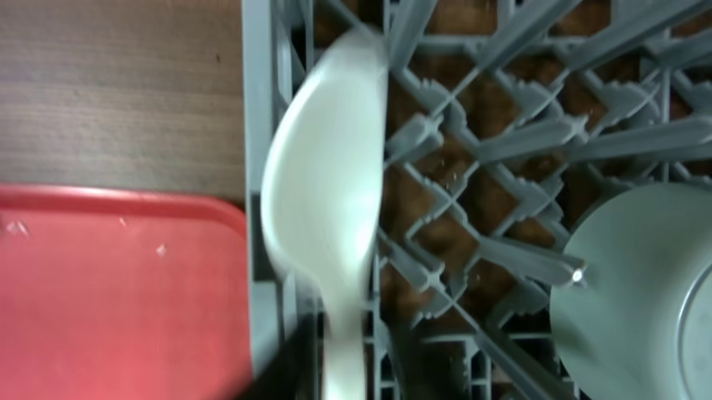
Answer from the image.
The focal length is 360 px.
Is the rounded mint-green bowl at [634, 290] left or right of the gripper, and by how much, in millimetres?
109 right
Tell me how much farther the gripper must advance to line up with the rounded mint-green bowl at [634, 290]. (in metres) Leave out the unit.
0.040
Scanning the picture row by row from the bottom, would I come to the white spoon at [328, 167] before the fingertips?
No
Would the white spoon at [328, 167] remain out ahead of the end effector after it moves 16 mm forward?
Yes
